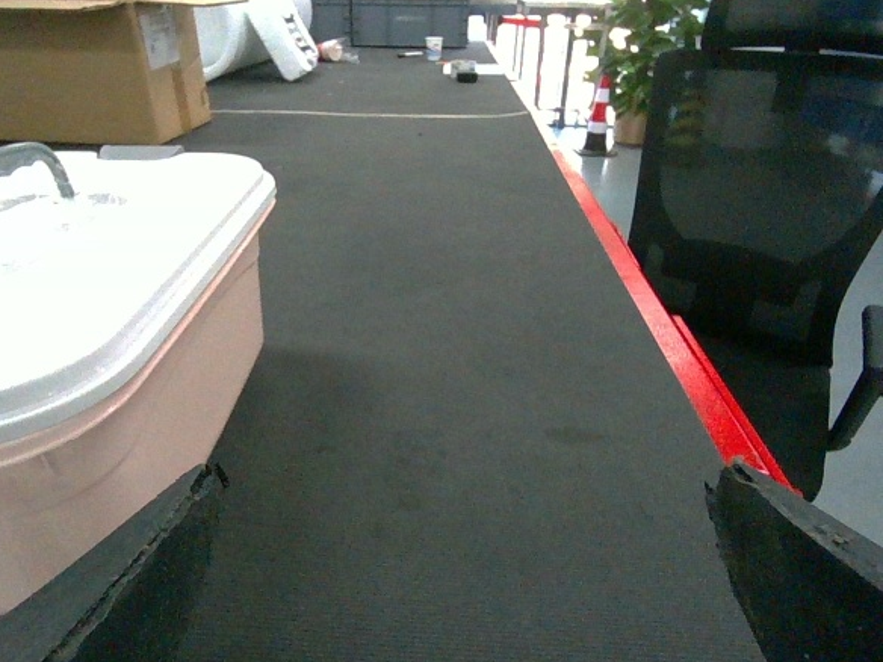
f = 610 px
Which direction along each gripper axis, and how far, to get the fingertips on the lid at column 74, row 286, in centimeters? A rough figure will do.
17 cm to the left, 5 cm down, 18 cm forward
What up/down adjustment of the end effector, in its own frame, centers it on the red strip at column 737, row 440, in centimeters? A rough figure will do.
20 cm down
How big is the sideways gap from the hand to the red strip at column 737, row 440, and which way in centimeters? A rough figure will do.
22 cm to the right
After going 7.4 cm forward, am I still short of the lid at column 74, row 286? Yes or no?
yes
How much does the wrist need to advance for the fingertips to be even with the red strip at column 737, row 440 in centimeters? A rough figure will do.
26 cm
